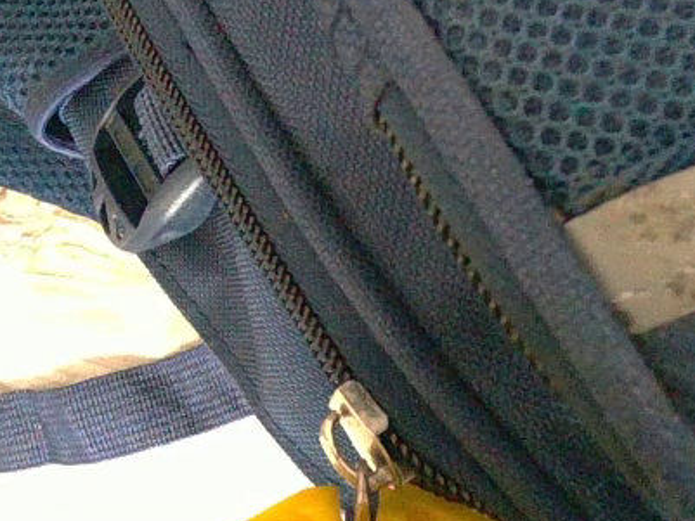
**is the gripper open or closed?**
looks nearly closed, at the zipper pull

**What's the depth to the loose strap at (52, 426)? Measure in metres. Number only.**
0.20

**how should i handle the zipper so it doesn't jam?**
pull gently along the zipper's track

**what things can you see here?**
a dark blue bag with zippers, mesh padding, straps and a plastic buckle, plus something yellow at the bottom edge.

